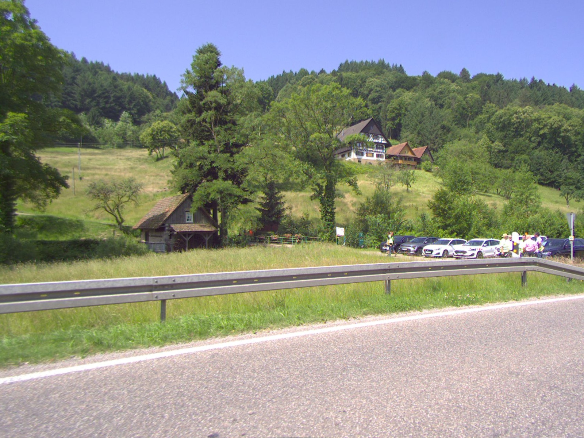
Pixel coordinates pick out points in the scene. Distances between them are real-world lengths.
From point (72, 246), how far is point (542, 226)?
1908 inches

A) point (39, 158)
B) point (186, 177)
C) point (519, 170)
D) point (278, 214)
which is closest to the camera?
point (39, 158)

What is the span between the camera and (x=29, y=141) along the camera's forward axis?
3249 cm

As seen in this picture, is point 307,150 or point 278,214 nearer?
point 278,214

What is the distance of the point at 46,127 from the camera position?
31419 millimetres

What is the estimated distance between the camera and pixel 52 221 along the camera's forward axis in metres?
47.4

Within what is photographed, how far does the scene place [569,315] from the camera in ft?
19.7

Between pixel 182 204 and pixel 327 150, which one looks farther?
pixel 327 150

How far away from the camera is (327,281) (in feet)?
19.7

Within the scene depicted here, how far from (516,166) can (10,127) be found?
60.9 metres

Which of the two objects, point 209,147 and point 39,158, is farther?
point 209,147

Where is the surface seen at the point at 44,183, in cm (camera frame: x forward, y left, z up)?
(3093, 2101, 290)

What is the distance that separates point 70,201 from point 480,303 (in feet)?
217

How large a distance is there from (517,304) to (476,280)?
16.4 ft

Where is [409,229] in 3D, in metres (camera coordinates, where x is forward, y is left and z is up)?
(39.68, -13.03, -1.10)

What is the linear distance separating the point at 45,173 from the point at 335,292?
33.4 m

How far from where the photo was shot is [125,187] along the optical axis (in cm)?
4778

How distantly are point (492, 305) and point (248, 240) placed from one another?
133 ft

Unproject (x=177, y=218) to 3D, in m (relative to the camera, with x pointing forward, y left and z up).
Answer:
(39.13, 12.33, 0.10)

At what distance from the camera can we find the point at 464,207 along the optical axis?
3971 cm

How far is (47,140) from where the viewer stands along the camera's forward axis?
34.3m

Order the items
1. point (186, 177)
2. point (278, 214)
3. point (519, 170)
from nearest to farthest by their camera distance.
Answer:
point (186, 177), point (278, 214), point (519, 170)

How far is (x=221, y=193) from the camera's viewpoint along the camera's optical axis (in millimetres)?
39142
